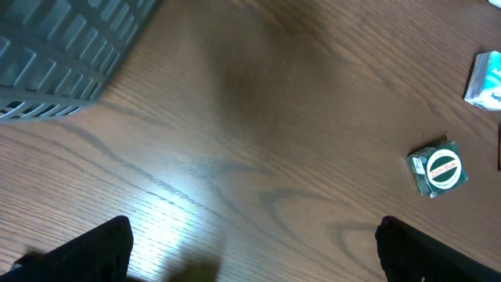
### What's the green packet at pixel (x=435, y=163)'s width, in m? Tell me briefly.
I'd say 0.071 meters.

